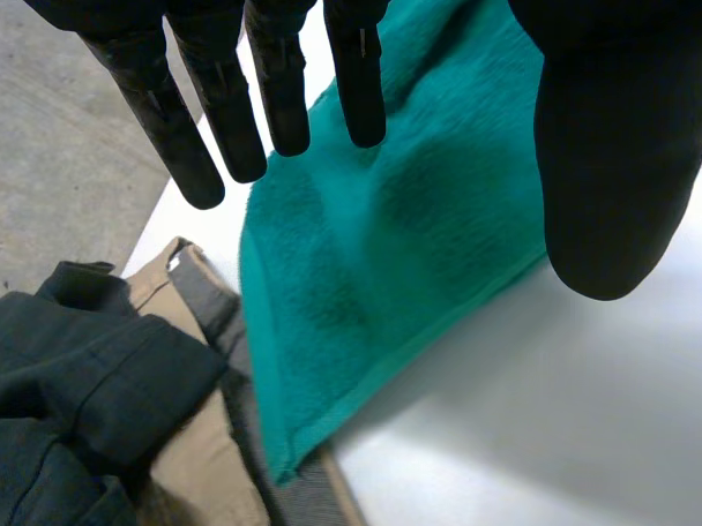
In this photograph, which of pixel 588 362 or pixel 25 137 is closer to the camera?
pixel 588 362

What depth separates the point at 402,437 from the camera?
0.159 m

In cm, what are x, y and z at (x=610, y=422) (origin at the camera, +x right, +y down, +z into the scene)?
(6.9, 4.3, 11.8)

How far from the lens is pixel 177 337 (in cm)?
20.5

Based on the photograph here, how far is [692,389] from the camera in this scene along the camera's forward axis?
11.0 cm

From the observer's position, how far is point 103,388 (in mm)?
185

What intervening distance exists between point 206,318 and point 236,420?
2.72 inches

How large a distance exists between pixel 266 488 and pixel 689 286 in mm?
158

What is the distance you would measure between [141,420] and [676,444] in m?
0.184

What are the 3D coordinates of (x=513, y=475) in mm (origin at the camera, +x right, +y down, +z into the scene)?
(47, 61, 128)

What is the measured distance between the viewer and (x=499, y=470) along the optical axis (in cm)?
13.2

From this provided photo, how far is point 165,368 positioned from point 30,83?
49.2 centimetres

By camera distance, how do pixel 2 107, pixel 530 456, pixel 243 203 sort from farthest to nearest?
pixel 2 107
pixel 243 203
pixel 530 456

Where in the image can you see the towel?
(394, 225)

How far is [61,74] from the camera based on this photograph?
0.534 metres

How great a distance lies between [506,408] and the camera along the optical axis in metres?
0.138

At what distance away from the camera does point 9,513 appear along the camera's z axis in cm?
13.3

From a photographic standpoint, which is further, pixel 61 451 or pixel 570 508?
pixel 61 451
